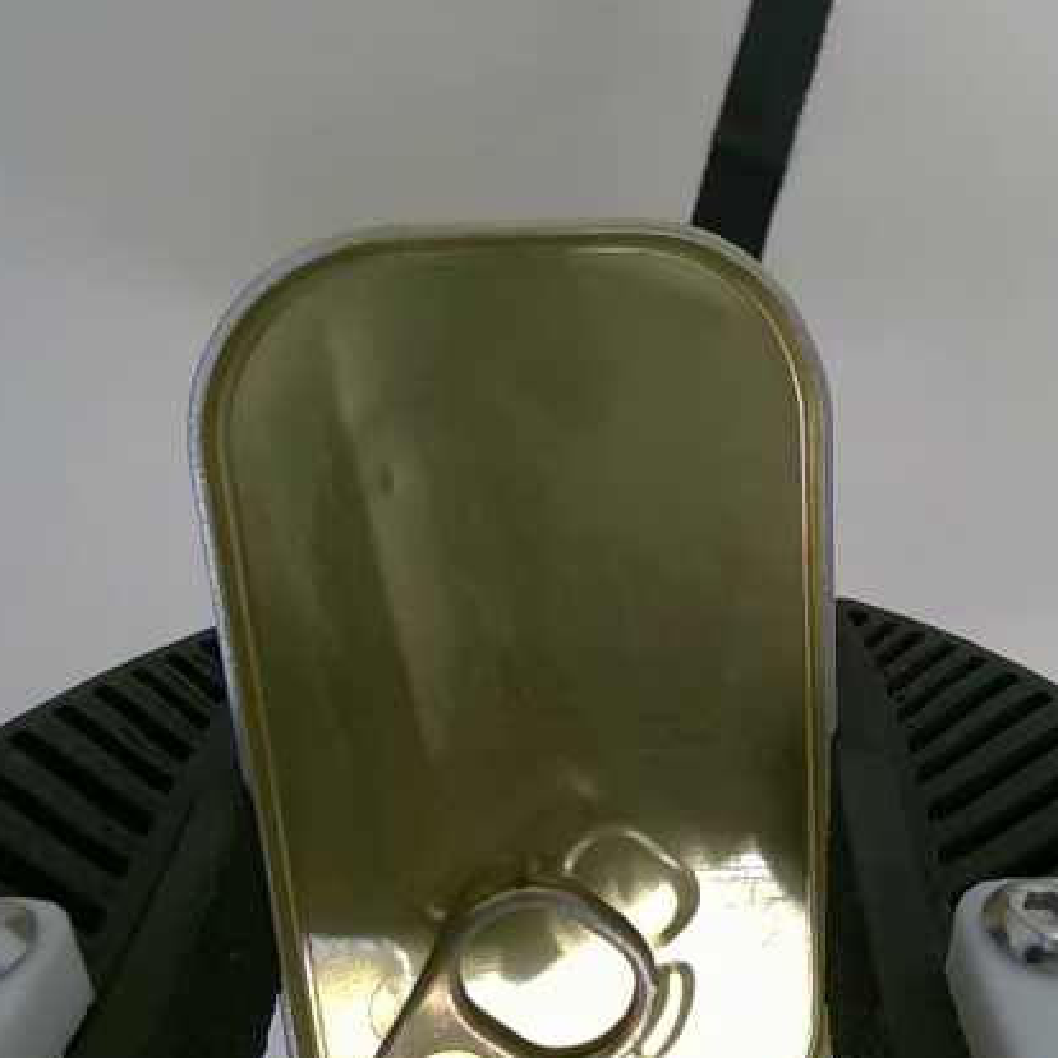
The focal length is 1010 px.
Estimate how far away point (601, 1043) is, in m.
0.093
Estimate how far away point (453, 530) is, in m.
0.088
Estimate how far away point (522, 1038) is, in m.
0.093
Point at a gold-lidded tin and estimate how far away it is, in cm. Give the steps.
Location: (512, 463)
Opposite edges: (236, 708), (828, 696)
Span in the image = √((828 − 236)² + (708 − 696)²) = 592 px
Physical span ≈ 5.3 cm
Depth = focal length × physical span ÷ span in the image = 1010 × 5.3 ÷ 592 = 9.0 cm
